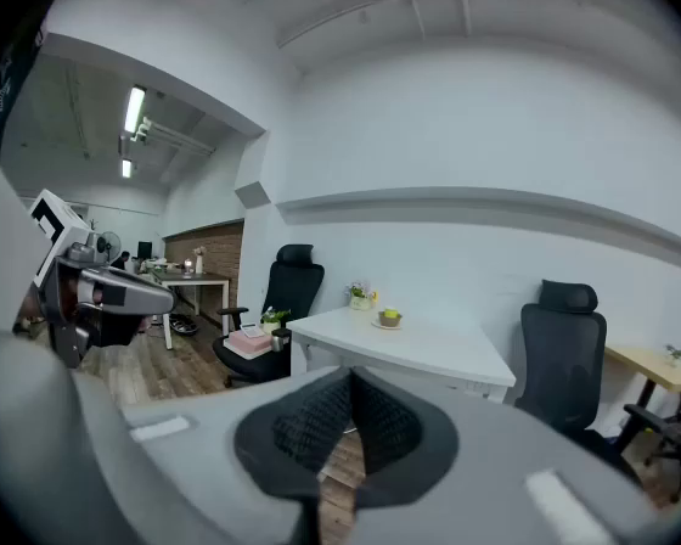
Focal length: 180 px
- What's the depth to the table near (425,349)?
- 0.54 m
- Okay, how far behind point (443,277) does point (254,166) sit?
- 0.44 m
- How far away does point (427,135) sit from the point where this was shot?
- 0.85 m
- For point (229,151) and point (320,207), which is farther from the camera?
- Point (229,151)
